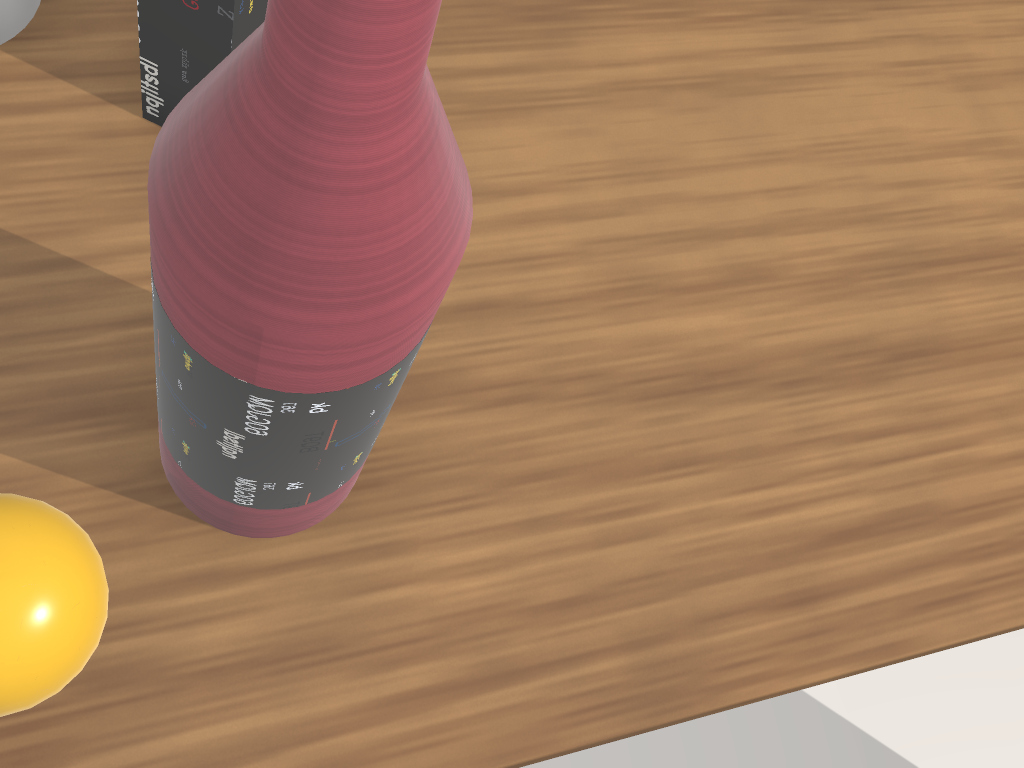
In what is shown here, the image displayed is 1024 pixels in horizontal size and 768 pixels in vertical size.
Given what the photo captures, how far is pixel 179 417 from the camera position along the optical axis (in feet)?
1.138

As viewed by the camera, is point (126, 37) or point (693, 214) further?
point (693, 214)

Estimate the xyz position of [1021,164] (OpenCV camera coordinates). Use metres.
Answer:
(0.261, -0.112, 0.598)

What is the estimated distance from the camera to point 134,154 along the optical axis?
47.1 centimetres

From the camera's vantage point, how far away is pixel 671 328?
1.664 ft

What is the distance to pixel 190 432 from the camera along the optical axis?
34.8cm

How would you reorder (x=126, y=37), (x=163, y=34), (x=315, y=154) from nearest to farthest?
(x=315, y=154) < (x=163, y=34) < (x=126, y=37)

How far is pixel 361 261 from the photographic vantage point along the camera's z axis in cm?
24.9

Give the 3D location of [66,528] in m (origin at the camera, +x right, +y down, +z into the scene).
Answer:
(-0.139, 0.045, 0.364)

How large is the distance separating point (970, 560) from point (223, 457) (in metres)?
0.328

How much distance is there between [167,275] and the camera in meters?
0.271

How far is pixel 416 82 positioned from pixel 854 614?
0.337 meters

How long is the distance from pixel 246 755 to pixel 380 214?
235mm

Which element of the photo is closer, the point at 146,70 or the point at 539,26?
the point at 146,70

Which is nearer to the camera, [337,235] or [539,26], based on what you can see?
[337,235]

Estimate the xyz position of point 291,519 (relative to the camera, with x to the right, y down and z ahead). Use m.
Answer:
(-0.077, 0.048, 0.410)

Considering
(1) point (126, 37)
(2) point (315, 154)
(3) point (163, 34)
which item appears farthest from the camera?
(1) point (126, 37)

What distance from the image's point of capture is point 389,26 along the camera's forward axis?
20.0 cm

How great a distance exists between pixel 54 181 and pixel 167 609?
176 millimetres

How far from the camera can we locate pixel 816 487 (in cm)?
49.7

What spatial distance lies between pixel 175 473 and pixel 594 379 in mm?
176

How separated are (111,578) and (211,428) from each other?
11.0 centimetres

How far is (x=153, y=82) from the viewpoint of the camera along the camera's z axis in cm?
45.2
